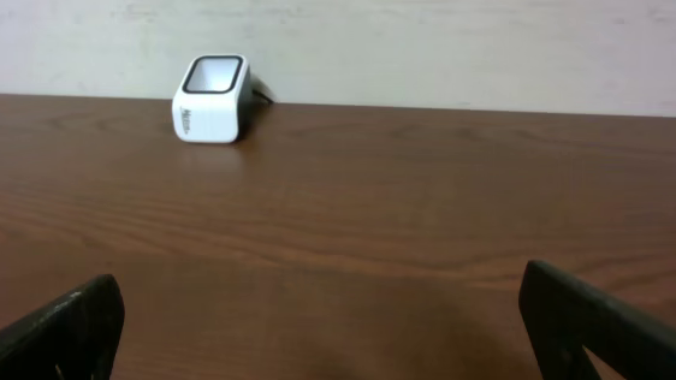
Am I, at my fingertips, closer than 24 inches to the small scanner? yes
